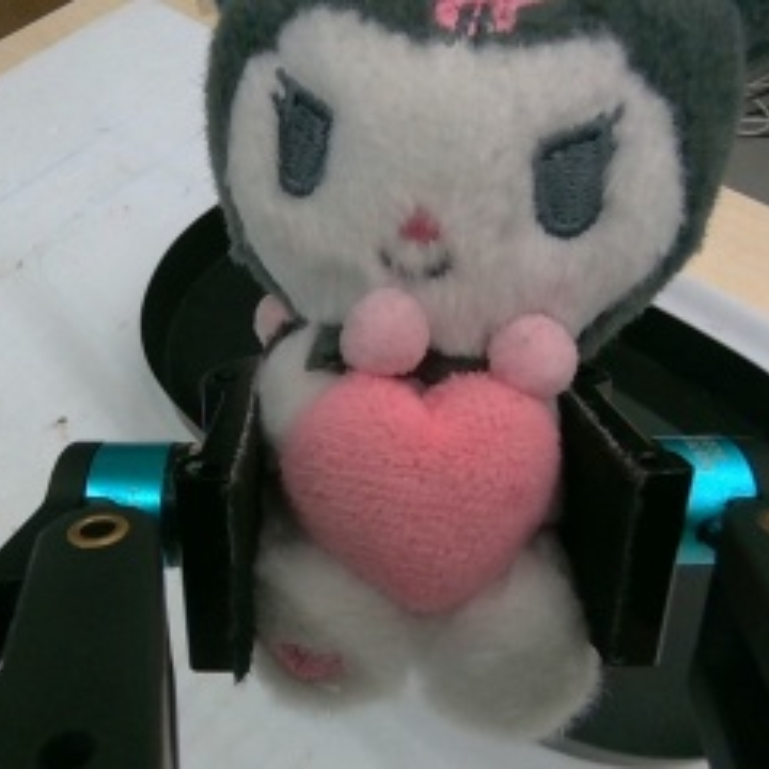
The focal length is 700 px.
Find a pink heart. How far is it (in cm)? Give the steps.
Location: (418, 469)
Opposite edges: (323, 395), (524, 543)
Size in the image = √((524 - 323)² + (543 - 395)²) = 250 px
Actual size ≈ 2.8 cm
Depth = focal length × actual size / size in the image = 700 × 2.8 / 250 = 7.8 cm
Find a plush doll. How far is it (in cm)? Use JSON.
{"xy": [469, 145], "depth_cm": 7.0}
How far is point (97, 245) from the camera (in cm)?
37.7
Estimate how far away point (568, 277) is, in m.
0.077
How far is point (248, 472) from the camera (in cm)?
8.0
